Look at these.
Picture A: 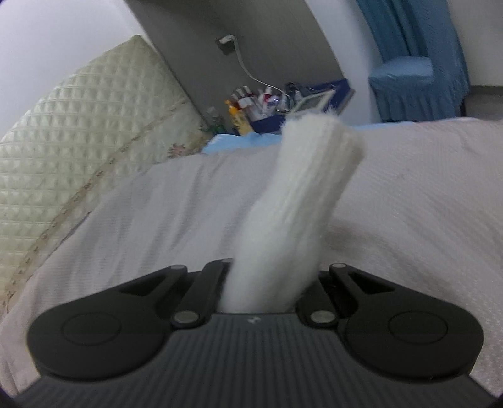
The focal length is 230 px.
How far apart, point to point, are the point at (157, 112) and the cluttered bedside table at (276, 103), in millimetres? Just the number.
483
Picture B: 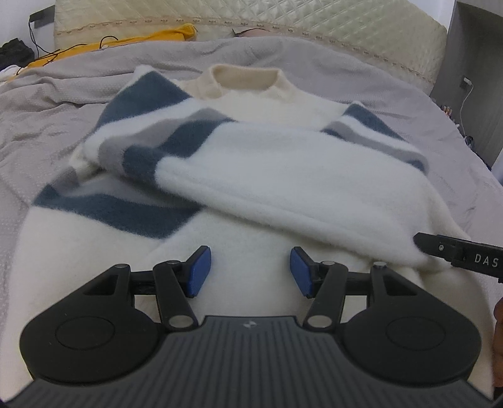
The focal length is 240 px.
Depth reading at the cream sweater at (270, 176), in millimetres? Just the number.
202
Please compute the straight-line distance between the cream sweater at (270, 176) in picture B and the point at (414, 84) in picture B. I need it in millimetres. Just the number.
1173
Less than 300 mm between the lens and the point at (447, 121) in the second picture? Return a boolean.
false
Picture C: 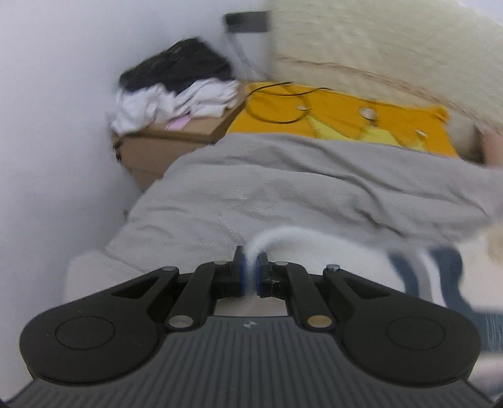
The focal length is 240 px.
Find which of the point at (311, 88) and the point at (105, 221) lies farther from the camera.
point at (105, 221)
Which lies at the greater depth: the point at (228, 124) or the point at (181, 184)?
point at (228, 124)
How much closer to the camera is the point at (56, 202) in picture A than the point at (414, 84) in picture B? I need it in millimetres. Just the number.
319
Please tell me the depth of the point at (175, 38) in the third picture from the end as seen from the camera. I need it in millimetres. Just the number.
801
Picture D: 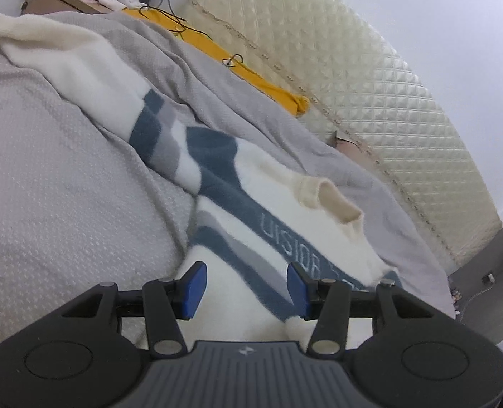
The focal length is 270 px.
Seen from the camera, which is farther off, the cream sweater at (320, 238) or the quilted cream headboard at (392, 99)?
quilted cream headboard
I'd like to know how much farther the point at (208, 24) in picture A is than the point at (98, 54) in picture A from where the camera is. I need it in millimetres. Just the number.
216
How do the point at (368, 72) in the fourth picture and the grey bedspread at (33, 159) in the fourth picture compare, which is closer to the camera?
grey bedspread at (33, 159) in the fourth picture
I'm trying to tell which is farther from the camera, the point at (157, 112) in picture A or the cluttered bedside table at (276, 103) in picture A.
cluttered bedside table at (276, 103) in picture A
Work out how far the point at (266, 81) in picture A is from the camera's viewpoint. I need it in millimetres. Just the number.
1006
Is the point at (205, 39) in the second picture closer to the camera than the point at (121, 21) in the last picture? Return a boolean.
false
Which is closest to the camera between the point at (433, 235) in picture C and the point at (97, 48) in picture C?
point at (433, 235) in picture C
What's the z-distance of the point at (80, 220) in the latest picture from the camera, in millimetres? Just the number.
209
